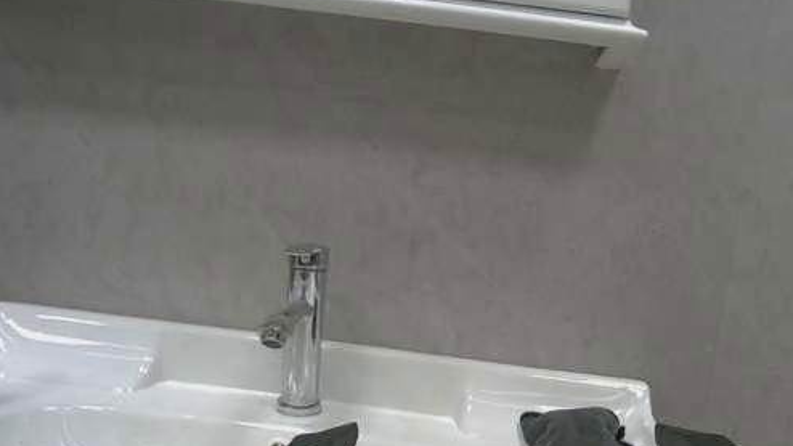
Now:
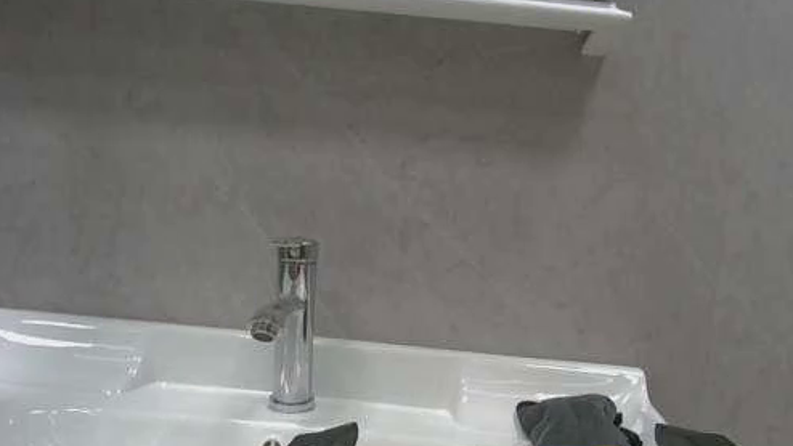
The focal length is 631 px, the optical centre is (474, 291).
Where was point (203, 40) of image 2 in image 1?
[220, 45]
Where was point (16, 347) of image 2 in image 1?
[31, 343]
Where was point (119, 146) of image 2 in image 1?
[135, 148]
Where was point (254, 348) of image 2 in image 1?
[263, 352]
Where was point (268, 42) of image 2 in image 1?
[285, 48]
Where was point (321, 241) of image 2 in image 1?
[332, 247]
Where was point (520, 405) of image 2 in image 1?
[524, 416]
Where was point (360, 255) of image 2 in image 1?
[370, 262]
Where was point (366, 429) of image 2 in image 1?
[370, 433]
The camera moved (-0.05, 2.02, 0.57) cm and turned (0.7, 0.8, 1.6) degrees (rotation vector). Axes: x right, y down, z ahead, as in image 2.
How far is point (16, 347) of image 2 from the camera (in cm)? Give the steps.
Same point in image 1: (31, 343)
Lens distortion: small
Without the rotation = (31, 343) rotated by (-0.7, -0.8, -1.6) degrees = (19, 364)
Disparity in y = 364 - 347 = 17 px
Pixels from centre = 364 - 291 = 73 px
Depth = (focal length * move down - pixels from centre * move ahead) / disparity = (631 * 2.02 - 73 * 0.57) / 17 = (1274.62 - 41.61) / 17 = 1233.01 / 17 = 72.5 cm
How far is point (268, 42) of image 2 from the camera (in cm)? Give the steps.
Same point in image 1: (285, 48)
Lens distortion: small
Without the rotation = (285, 48) rotated by (-0.7, -0.8, -1.6) degrees = (270, 61)
Disparity in y = 61 - 42 = 19 px
Pixels from centre = 61 - 291 = -230 px
Depth = (focal length * move down - pixels from centre * move ahead) / disparity = (631 * 2.02 - (-230) * 0.57) / 19 = (1274.62 - (-131.1)) / 19 = 1405.72 / 19 = 74.0 cm
